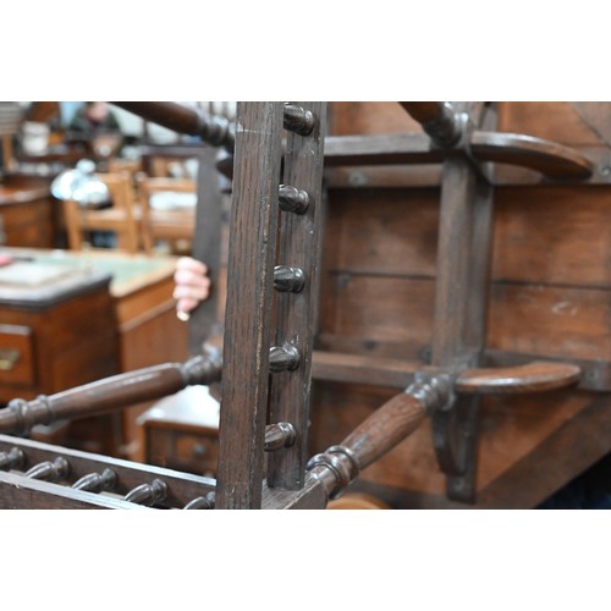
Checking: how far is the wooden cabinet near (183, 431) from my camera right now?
14.7 ft
